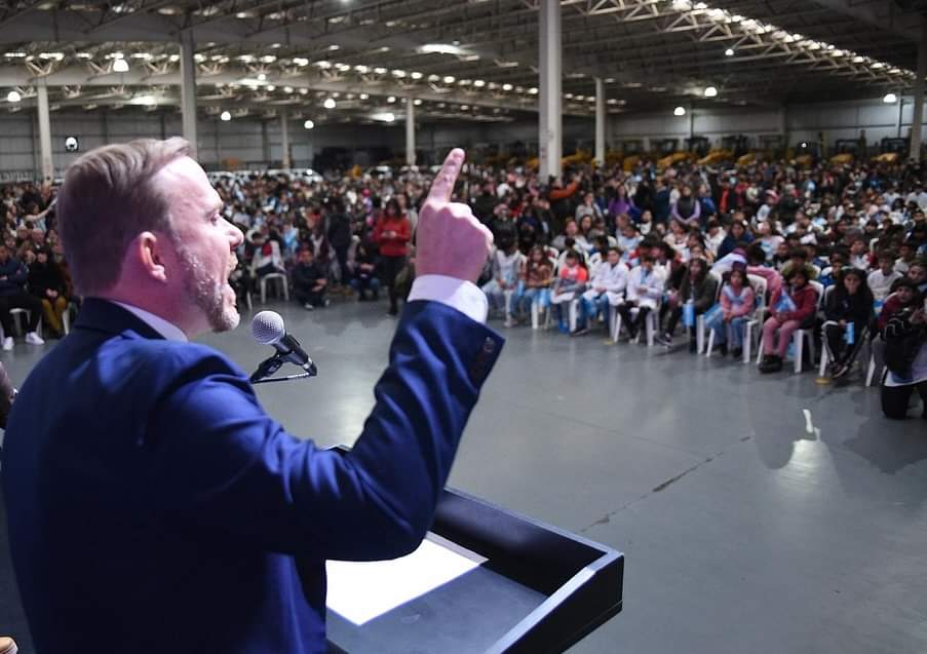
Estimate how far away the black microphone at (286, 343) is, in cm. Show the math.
Opposite edges: (272, 310), (272, 382)
Real size across the view ≈ 13.1 cm
Size in the image = 382 - 310 = 72 px
Focal length ≈ 750 px
Depth = focal length × real size / size in the image = 750 × 13.1 / 72 = 136.5 cm
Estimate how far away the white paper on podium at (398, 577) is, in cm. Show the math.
Opposite edges: (327, 602), (484, 558)
Real size across the view ≈ 28.7 cm
Size in the image = √((484 - 327)² + (602 - 558)²) = 163 px
Depth = focal length × real size / size in the image = 750 × 28.7 / 163 = 132.1 cm
